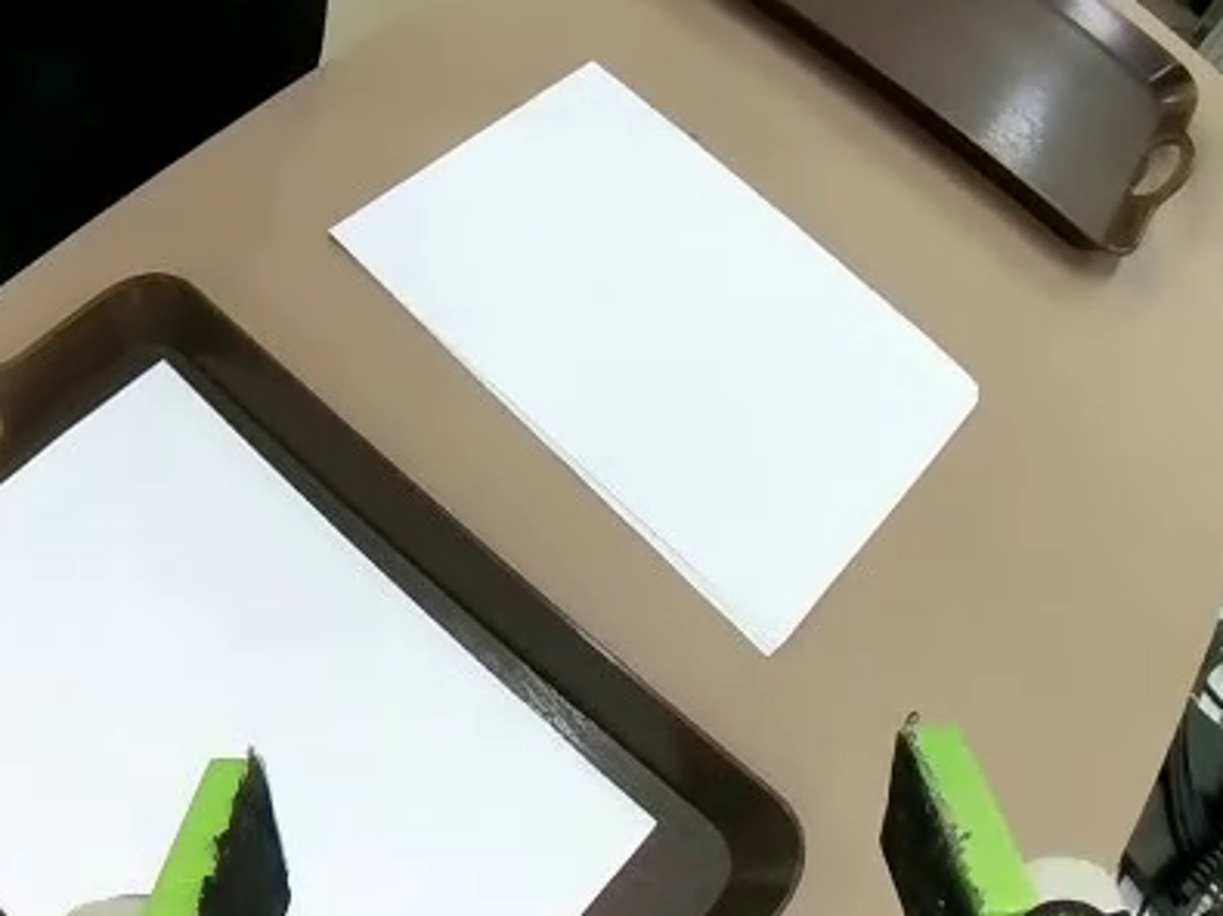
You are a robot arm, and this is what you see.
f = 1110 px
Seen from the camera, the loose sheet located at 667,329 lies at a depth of 565 millimetres.
